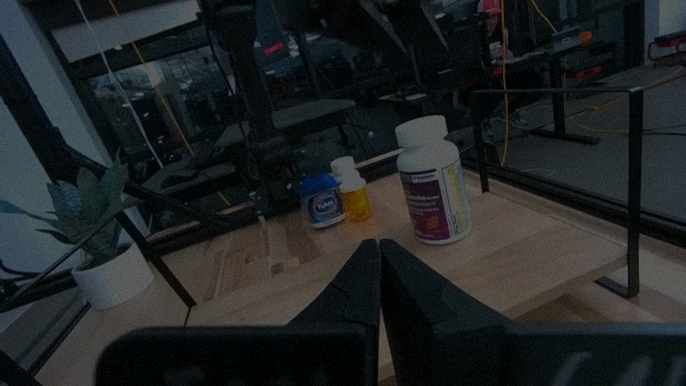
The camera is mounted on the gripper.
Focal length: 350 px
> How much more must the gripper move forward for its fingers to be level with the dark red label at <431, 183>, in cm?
22.5 centimetres more.
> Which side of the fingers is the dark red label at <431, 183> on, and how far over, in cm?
About 6.8 centimetres right.
